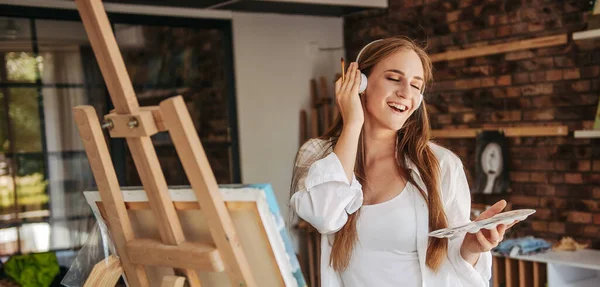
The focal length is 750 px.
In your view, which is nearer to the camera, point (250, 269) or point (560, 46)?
point (250, 269)

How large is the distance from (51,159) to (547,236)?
287 cm

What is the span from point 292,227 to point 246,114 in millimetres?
901

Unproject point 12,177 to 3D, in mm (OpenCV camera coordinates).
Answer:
(-1607, 190, 4188)

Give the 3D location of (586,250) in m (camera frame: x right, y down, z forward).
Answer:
(1.51, 0.57, 3.96)

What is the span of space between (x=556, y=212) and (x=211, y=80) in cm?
233

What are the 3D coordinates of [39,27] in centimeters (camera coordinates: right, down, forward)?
(-148, -66, 426)

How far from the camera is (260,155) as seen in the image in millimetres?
5121

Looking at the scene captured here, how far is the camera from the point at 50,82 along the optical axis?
428 centimetres

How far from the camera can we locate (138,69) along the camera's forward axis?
15.4 ft

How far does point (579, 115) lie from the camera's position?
3.97 metres

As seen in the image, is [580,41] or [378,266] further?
[580,41]

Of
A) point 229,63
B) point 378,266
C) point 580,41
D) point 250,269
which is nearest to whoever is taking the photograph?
point 250,269

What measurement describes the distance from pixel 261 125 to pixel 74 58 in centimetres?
135

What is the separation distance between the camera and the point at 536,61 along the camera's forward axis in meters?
4.17

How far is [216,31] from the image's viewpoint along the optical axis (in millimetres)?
5020

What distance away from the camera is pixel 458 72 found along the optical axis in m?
4.64

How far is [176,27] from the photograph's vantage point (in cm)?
484

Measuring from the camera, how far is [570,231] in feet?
13.5

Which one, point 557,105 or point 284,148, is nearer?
point 557,105

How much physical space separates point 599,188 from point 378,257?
95.9 inches

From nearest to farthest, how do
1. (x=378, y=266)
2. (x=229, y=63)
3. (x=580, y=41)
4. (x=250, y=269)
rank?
(x=250, y=269) < (x=378, y=266) < (x=580, y=41) < (x=229, y=63)

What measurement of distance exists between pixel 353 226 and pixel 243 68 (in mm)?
3233
